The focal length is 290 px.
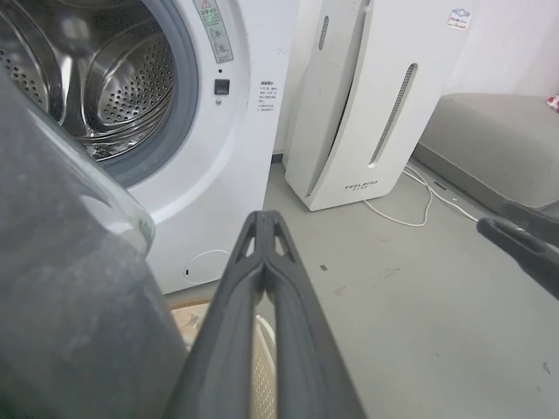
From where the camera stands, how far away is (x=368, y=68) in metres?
0.662

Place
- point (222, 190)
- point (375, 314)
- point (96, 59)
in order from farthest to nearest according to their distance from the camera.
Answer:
point (375, 314)
point (96, 59)
point (222, 190)

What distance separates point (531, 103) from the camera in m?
1.276

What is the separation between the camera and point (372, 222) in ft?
3.263

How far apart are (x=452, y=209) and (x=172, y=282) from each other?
107.2 cm

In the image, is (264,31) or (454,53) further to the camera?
(454,53)

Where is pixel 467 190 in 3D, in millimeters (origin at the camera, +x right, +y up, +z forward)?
(805, 84, 1223)

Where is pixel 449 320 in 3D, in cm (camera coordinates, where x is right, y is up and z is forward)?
(43.4, -28.5, 73.5)

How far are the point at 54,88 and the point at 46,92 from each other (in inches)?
0.75

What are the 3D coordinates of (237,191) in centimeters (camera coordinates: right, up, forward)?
(-7.9, 3.3, 52.2)

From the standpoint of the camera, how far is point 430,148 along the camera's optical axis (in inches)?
52.05

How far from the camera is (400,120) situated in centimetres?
82.7

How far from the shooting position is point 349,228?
3.105 ft

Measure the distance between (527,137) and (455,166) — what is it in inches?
11.37

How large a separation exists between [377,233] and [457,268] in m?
0.258

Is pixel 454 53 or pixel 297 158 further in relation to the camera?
pixel 297 158

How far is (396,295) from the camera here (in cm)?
77.2

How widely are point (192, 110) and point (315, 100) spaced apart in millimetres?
503

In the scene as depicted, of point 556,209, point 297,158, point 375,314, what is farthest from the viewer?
point 556,209

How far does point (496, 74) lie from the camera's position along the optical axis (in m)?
1.301

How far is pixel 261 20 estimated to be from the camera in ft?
1.155

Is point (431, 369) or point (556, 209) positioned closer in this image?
point (431, 369)

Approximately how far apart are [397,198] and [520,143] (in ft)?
1.511
